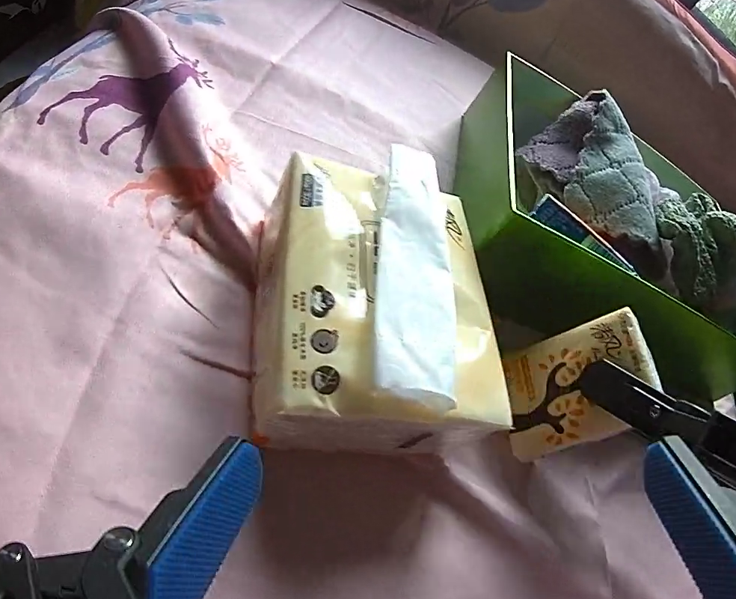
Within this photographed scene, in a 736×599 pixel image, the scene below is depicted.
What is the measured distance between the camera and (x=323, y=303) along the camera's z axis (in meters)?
0.154

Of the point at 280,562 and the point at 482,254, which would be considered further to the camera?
the point at 482,254

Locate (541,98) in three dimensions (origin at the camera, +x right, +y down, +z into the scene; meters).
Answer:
(0.139, -0.171, 0.339)

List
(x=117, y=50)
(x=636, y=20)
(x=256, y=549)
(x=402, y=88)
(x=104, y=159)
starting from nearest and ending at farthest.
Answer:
1. (x=256, y=549)
2. (x=104, y=159)
3. (x=117, y=50)
4. (x=402, y=88)
5. (x=636, y=20)

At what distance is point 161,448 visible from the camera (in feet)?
0.510

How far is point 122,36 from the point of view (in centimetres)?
25.8

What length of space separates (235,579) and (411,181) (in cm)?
17.3

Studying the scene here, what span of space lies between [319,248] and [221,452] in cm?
8.5

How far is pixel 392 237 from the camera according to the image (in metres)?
0.173

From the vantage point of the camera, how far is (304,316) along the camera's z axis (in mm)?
150

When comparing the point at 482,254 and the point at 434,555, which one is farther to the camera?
the point at 482,254

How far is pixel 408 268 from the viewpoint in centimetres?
16.8

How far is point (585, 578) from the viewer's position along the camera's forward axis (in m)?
0.179

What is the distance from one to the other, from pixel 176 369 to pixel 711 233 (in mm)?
322

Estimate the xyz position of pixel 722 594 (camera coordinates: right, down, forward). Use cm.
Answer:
(6.1, 5.5, 5.1)

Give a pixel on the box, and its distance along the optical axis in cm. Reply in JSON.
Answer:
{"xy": [561, 277], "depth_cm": 22.5}

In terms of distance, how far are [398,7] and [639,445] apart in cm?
51.7

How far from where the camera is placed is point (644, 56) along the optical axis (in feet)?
1.531
